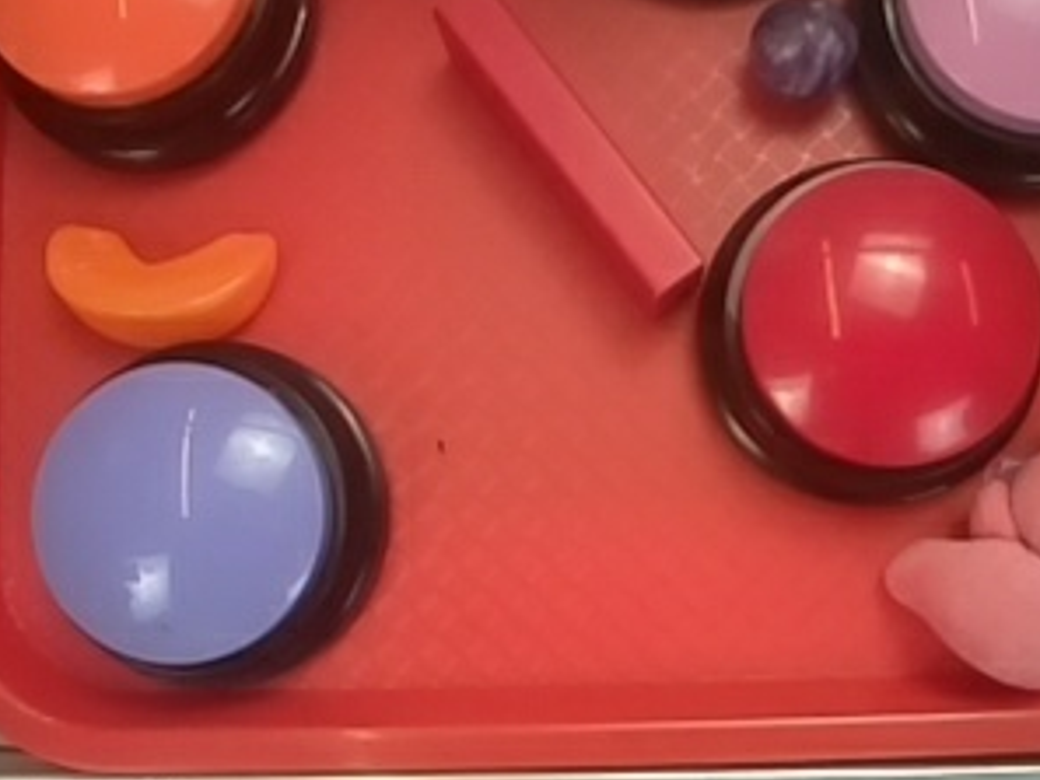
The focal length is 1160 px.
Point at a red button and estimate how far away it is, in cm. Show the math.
Location: (873, 323)
Opposite edges: (873, 162), (873, 501)
Apparent size = 501 − 162 = 339 px
Actual size ≈ 8.1 cm
Distance from the camera = focal length × actual size ÷ apparent size = 1160 × 8.1 ÷ 339 = 27.7 cm
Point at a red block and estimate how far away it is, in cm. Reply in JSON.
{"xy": [569, 141], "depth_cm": 28.0}
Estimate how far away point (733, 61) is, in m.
0.299
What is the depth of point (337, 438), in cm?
27.8
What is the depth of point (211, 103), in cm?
28.7
